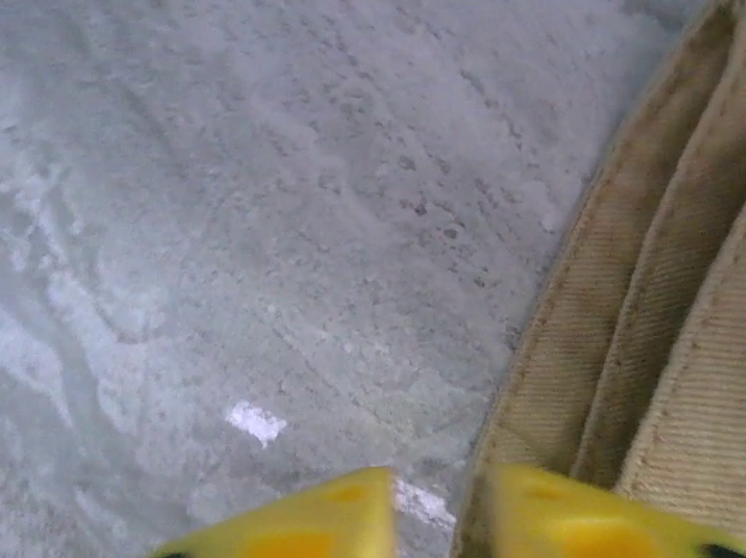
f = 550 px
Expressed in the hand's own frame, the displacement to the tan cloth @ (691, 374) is 5.2 cm to the right, 0.7 cm up and 2.6 cm forward.
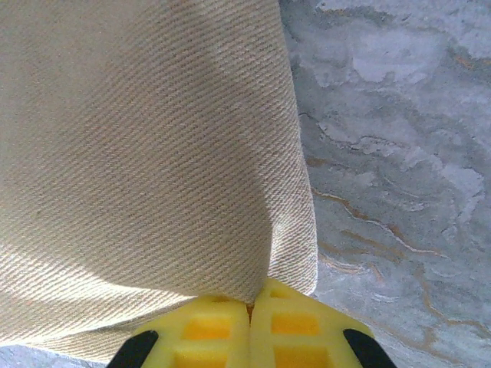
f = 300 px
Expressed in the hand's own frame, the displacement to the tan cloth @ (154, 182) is 2.6 cm to the left, 3.7 cm up and 0.5 cm forward.
